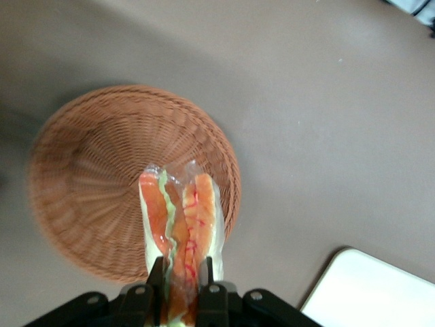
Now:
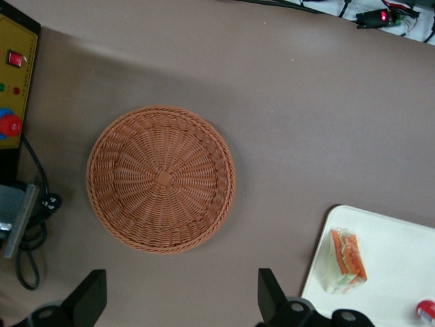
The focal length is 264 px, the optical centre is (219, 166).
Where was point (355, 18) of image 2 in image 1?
[430, 23]
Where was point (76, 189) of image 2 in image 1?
[13, 177]
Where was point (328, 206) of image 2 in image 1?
[336, 246]
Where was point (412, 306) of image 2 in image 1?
out of view
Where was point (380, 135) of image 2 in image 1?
[416, 175]
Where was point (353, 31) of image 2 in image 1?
[424, 39]
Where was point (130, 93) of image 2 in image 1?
[112, 57]
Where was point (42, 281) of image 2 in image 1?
out of view
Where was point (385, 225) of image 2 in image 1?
[391, 276]
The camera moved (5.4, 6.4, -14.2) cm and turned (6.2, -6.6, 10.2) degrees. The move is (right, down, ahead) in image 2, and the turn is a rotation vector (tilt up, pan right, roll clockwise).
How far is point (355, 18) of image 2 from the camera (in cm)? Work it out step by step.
In image 1: (430, 23)
Lens distortion: small
Corrected for the turn = (430, 23) rotated by (-6.2, 6.6, -10.2) degrees = (441, 8)
Shift in x = 441 - 355 = 86 px
Pixels from centre = 441 - 219 = 222 px
Depth = (focal length * move right - pixels from centre * move ahead) / shift = (264 * 5.4 - 222 * (-14.2)) / 86 = (1425.6 - (-3152.4)) / 86 = 4578 / 86 = 53.2 cm
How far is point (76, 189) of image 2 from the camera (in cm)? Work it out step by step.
In image 1: (13, 177)
Lens distortion: small
Corrected for the turn = (13, 177) rotated by (-6.2, 6.6, -10.2) degrees = (62, 236)
Shift in y = 236 - 189 = 47 px
Pixels from centre = 236 - 166 = 70 px
Depth = (focal length * move down - pixels from centre * move ahead) / shift = (264 * 6.4 - 70 * (-14.2)) / 47 = (1689.6 - (-994)) / 47 = 2683.6 / 47 = 57.1 cm
